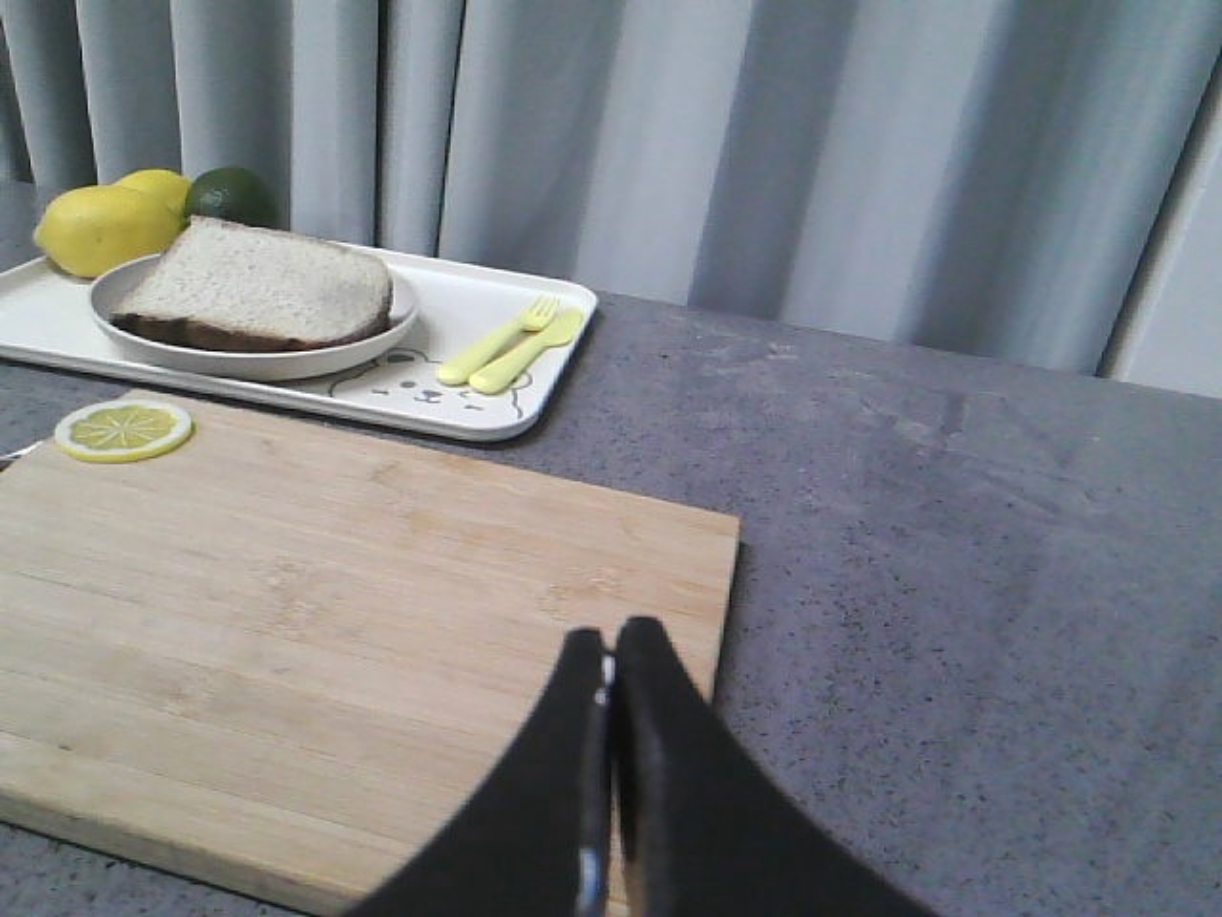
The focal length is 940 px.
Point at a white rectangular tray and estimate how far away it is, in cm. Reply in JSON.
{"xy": [48, 329], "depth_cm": 57.3}
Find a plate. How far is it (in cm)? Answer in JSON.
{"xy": [294, 363], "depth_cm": 53.5}
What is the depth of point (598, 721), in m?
0.09
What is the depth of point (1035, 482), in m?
0.57
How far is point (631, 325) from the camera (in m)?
0.71
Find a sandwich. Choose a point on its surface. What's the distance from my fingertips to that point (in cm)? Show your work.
Where the fingertips would meet: pixel (629, 694), depth ≈ 11.7 cm
Sandwich: pixel (239, 287), depth ≈ 55.3 cm
Ahead = object depth - fingertip depth = 55.3 - 11.7 = 43.6 cm
Right of the fingertips ≈ -21.7 cm
Down from the fingertips ≈ -11.9 cm
Total distance = sqrt(ahead^2 + right^2 + down^2) = sqrt(43.6^2 + (-21.7)^2 + (-11.9)^2) = 50.1 cm
